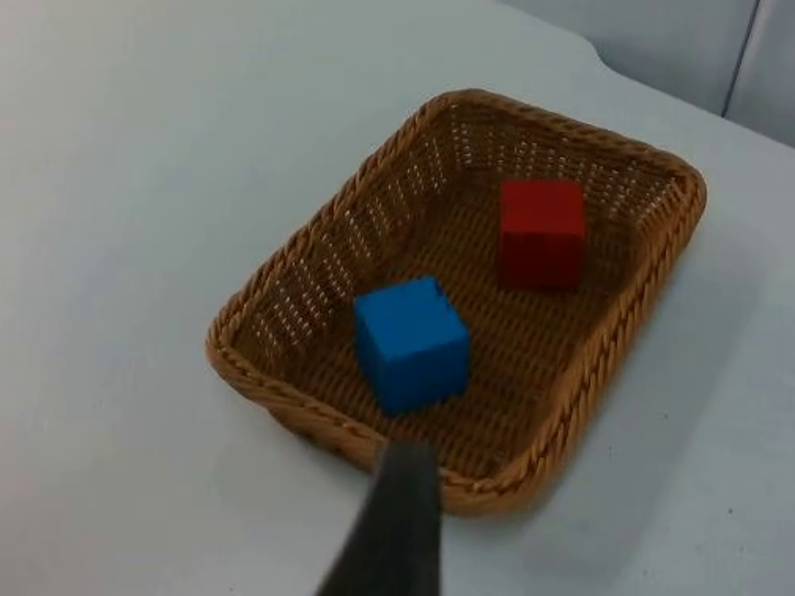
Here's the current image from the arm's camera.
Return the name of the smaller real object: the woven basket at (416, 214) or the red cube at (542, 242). the red cube
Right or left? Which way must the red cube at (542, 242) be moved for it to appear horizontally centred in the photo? left
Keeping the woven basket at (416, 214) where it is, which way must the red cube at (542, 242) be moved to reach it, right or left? left
